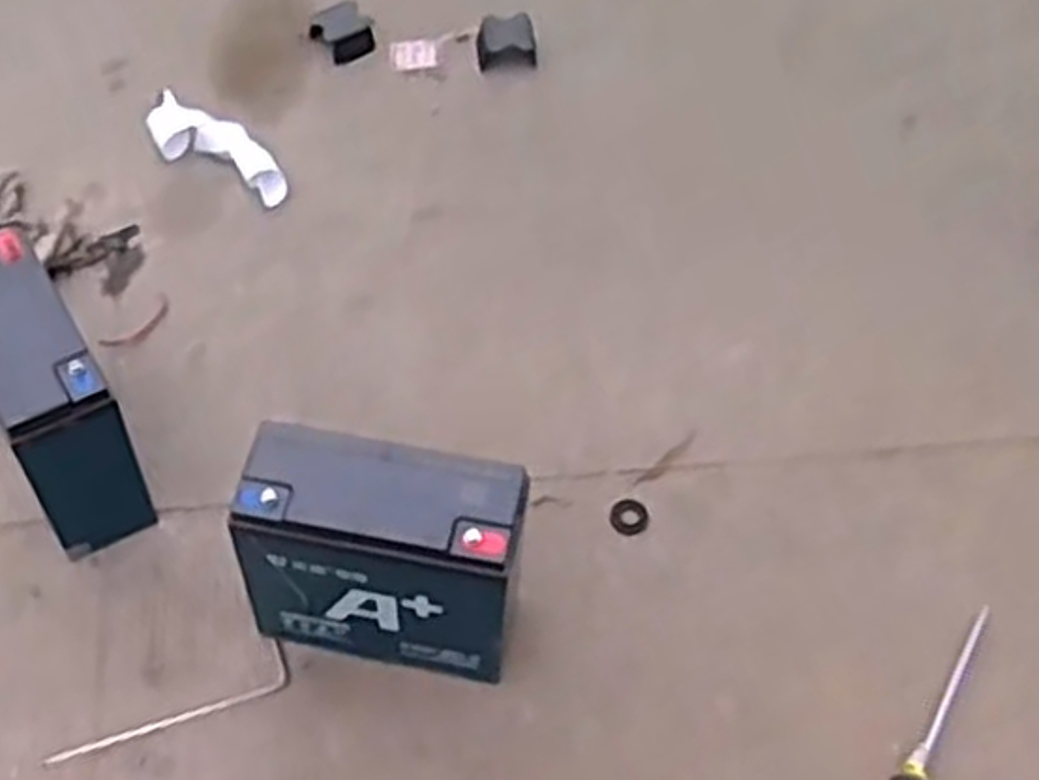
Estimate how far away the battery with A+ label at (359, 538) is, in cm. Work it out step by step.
Edge pixels: (227, 525), (514, 577)
Physical size ~ 19.7 cm
Size in pixels = sqrt((514 - 227)**2 + (577 - 525)**2) = 292 px
Focal length ~ 1240 px
Distance = focal length * physical size / size in pixels = 1240 * 19.7 / 292 = 83.7 cm
